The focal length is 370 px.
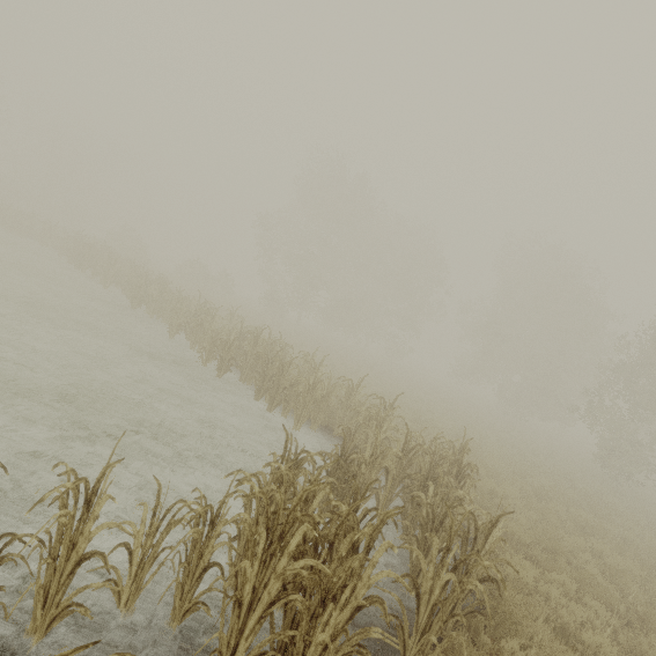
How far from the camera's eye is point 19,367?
27.7 ft

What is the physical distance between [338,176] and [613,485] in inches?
1256

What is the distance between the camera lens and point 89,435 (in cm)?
679

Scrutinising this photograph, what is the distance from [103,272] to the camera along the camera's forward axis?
69.1 feet

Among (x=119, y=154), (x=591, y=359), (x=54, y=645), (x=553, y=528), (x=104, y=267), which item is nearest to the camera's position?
(x=54, y=645)

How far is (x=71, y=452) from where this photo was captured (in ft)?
20.0

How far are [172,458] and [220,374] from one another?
18.2 feet

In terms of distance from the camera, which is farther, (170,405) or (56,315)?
(56,315)

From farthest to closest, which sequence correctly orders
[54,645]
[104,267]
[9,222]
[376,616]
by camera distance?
1. [9,222]
2. [104,267]
3. [376,616]
4. [54,645]

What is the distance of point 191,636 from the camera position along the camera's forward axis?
368cm

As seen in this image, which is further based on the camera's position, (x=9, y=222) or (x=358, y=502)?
(x=9, y=222)

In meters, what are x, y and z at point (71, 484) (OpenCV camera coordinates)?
(-1.95, 1.19, 2.87)

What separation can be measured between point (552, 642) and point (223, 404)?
336 inches

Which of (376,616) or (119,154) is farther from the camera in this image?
(119,154)

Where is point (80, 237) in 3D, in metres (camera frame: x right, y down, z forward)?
(-16.16, -5.87, 25.13)

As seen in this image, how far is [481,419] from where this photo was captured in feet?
85.5

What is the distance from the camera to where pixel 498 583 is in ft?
15.0

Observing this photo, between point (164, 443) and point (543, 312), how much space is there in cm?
3263

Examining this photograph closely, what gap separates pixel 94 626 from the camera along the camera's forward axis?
3469mm

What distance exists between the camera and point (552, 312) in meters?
30.2

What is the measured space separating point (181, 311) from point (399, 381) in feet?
60.4
